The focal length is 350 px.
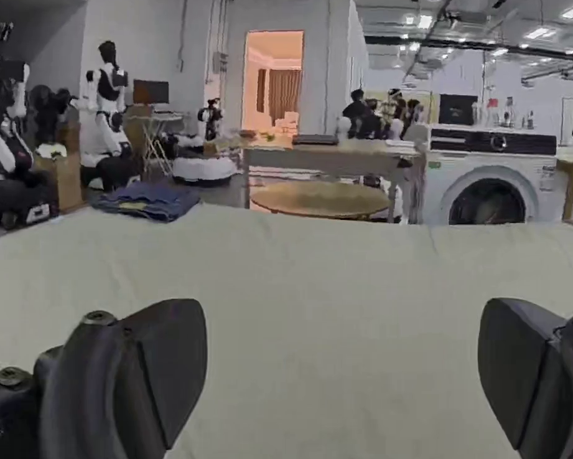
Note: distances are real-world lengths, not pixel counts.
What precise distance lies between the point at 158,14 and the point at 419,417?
6.470 metres

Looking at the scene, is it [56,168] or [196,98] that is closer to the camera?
[56,168]

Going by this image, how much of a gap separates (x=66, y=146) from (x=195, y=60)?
272.7cm

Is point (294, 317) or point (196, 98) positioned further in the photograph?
point (196, 98)

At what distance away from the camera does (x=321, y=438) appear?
0.326 metres

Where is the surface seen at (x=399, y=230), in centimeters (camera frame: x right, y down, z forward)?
(31.4, 0.9, 96.4)

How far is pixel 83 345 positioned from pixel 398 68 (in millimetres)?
8300

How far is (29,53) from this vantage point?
404.3 centimetres

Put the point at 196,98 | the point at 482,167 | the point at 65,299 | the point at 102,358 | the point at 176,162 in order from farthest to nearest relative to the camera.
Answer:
the point at 196,98 > the point at 176,162 > the point at 482,167 > the point at 65,299 > the point at 102,358

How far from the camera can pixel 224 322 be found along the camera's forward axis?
0.525 meters

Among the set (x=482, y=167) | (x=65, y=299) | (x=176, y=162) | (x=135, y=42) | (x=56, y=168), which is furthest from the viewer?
(x=135, y=42)

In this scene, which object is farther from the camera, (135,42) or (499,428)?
(135,42)

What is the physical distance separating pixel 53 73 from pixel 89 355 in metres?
5.561

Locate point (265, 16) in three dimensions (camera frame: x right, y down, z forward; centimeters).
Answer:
(-49.1, -384.8, 568.7)

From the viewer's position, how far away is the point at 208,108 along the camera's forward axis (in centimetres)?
363.8

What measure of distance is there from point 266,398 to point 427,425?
0.173 meters

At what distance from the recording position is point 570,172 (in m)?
1.174

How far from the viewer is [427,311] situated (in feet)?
1.784

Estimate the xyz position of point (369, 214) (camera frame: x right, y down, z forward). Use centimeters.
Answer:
(38.6, -6.4, 162.6)

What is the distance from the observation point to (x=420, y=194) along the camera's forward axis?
141.0cm

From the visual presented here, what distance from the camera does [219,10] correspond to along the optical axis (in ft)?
17.972

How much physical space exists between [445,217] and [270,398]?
1220 mm

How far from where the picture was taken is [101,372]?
0.085m
